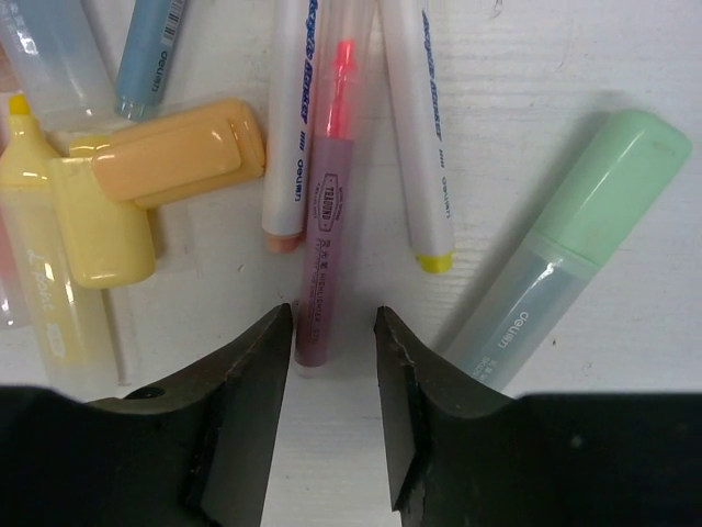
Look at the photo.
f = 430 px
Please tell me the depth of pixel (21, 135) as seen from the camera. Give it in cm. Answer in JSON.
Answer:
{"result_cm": 12.5}
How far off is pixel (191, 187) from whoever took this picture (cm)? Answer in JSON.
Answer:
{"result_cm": 12.3}
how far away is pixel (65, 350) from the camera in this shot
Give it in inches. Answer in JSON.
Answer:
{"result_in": 5.8}
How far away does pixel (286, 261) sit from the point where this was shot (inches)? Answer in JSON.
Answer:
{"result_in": 5.7}
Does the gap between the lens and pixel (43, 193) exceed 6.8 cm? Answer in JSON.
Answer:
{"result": true}
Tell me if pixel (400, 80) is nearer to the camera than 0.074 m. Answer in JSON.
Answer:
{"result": false}
